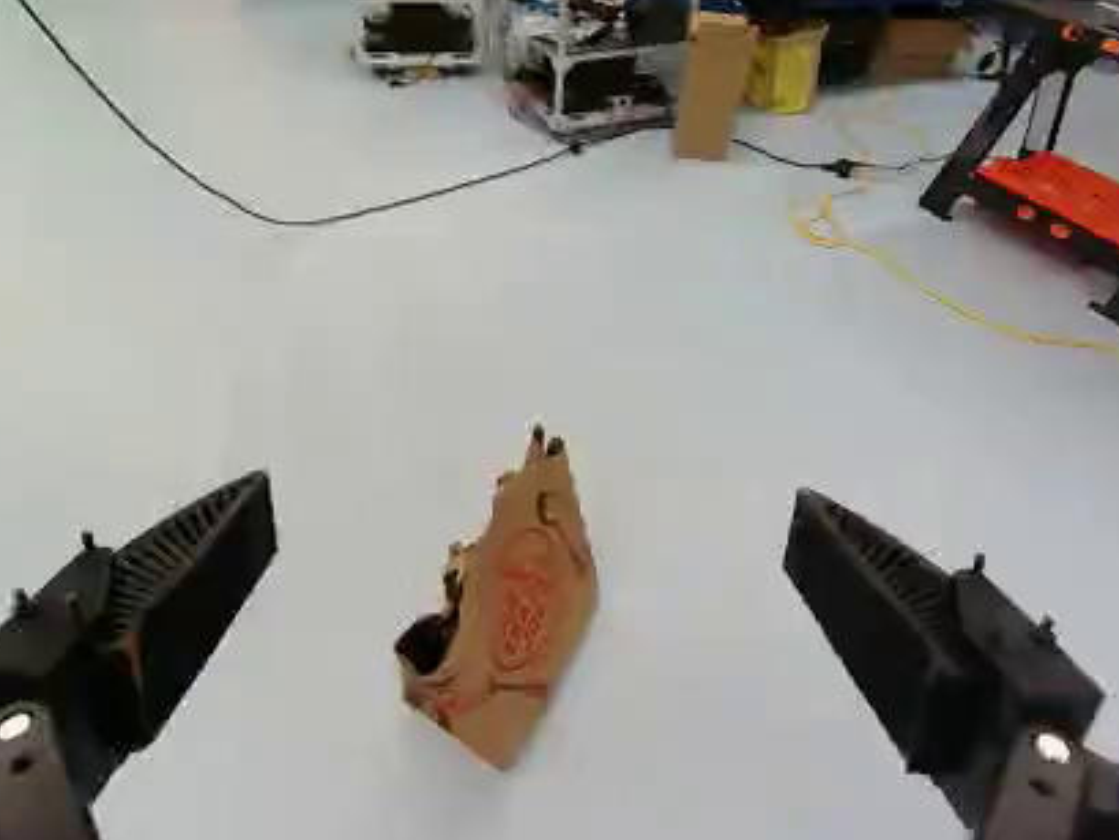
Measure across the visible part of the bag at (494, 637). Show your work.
Physical span ≈ 33.1 cm
Endpoints: (443, 729), (576, 493)
Apparent span = √((576 − 443)² + (729 − 493)²) = 271 px
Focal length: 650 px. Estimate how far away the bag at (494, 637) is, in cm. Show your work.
Distance = focal length × physical span / apparent span = 650 × 33.1 / 271 = 79.4 cm
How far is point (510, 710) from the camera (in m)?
0.825
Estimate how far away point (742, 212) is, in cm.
202.1
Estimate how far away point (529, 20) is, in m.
2.298
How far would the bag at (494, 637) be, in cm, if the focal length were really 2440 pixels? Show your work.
Distance = focal length × physical span / apparent span = 2440 × 33.1 / 271 = 298.0 cm
